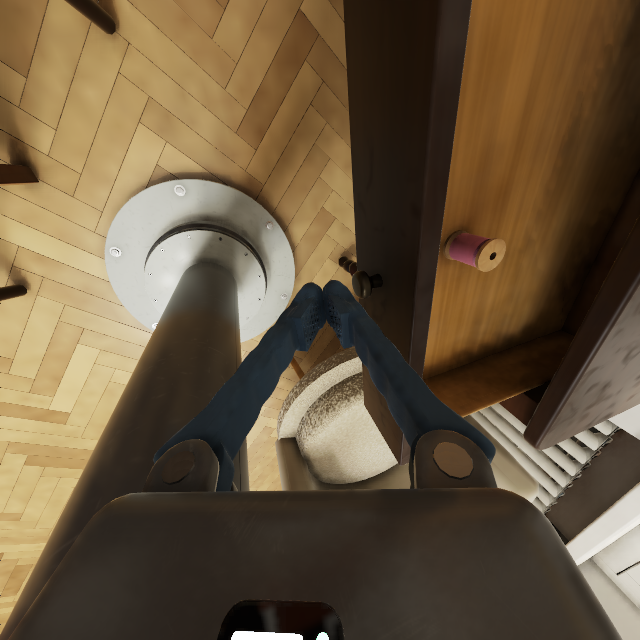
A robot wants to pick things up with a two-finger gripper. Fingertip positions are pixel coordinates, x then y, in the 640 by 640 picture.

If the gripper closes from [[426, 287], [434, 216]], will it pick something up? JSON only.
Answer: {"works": false, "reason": "misses"}

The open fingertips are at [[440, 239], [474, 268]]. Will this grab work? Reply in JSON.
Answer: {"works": true}

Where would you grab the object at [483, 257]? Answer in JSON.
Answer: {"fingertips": [[451, 272], [477, 220]]}

